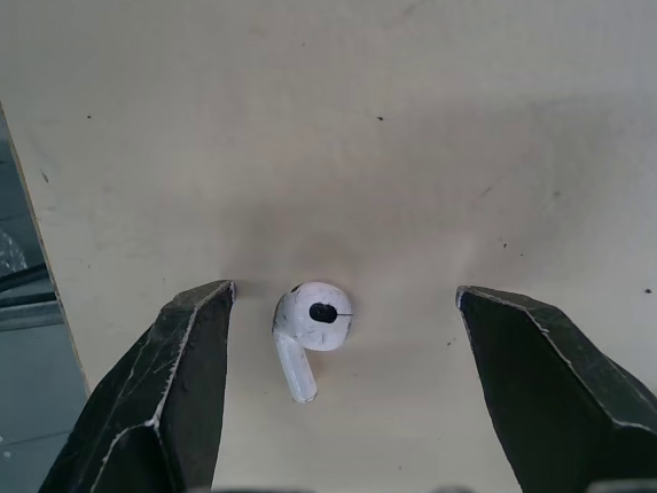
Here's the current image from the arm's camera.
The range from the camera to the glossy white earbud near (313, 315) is 10.7 centimeters.
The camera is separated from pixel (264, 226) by 10.0 centimeters.
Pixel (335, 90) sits 9.0 centimeters from the camera.
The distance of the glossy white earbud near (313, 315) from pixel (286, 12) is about 6.5 centimeters.
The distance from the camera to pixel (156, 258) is 10.1 centimeters.
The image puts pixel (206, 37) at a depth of 8.5 centimeters.
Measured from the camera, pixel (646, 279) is 10.9 centimeters away.
